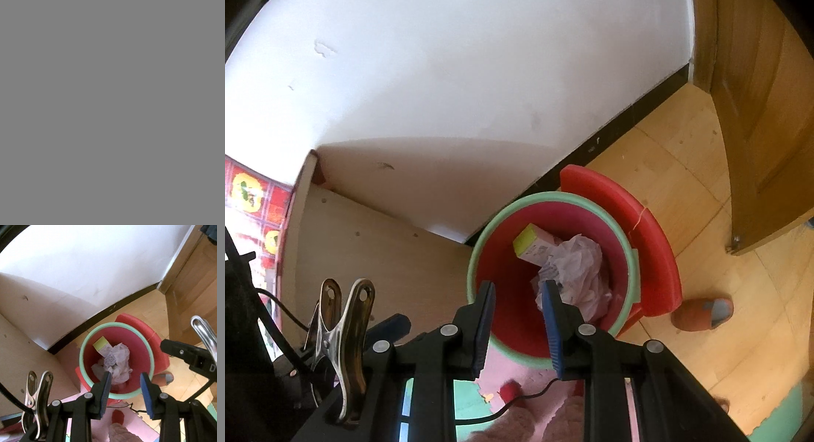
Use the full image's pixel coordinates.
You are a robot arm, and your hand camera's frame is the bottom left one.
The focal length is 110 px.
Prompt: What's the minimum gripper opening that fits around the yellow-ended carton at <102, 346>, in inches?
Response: 2.5

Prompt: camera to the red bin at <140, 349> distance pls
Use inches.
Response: 16.1

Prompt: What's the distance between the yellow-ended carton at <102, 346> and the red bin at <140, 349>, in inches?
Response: 5.5

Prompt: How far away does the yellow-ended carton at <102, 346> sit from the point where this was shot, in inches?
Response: 14.5

